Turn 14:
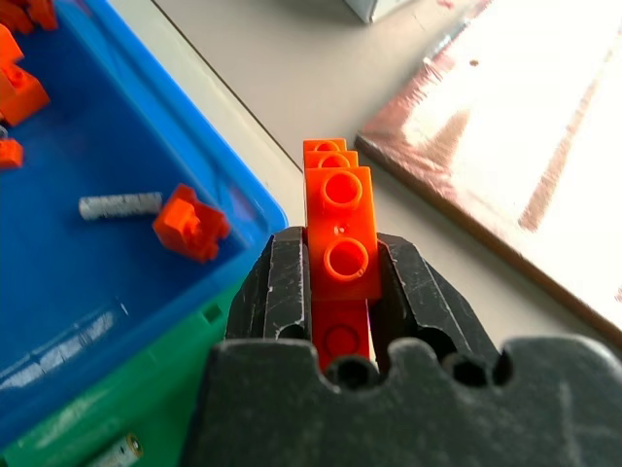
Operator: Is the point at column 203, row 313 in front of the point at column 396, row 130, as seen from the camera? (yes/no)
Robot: Yes.
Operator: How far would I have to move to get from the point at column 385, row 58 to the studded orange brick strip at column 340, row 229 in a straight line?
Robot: 25.6 centimeters.
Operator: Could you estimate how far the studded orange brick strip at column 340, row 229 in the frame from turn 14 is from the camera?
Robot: 9.3 centimeters.
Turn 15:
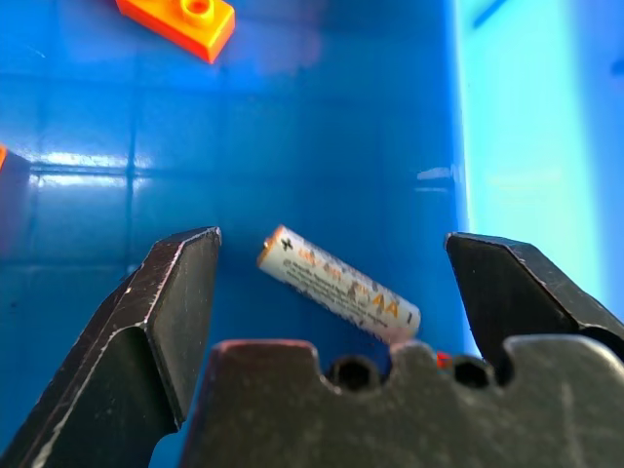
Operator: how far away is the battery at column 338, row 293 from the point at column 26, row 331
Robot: 8.4 centimeters.
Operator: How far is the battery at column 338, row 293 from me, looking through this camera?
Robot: 10.5 centimeters.
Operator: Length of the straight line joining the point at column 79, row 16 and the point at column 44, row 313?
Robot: 8.6 centimeters.
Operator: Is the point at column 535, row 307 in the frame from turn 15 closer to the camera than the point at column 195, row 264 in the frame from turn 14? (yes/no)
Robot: Yes.
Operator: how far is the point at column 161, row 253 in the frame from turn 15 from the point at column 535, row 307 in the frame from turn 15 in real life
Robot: 7.1 centimeters.
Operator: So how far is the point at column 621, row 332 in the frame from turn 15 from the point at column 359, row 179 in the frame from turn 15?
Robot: 8.0 centimeters.
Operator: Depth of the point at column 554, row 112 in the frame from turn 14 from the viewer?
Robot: 27.3 centimeters.
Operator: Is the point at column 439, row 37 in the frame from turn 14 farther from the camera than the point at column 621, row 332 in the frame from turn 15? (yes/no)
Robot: Yes.
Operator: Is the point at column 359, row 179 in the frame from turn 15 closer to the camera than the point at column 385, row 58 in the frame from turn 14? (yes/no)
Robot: Yes.
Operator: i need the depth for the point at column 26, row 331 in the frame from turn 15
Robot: 10.1 centimeters.
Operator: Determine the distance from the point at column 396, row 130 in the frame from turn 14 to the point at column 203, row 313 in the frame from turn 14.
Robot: 17.4 centimeters.
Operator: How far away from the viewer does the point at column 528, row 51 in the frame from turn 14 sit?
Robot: 29.6 centimeters.
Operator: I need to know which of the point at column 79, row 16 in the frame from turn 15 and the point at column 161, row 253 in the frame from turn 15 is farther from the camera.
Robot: The point at column 79, row 16 in the frame from turn 15.
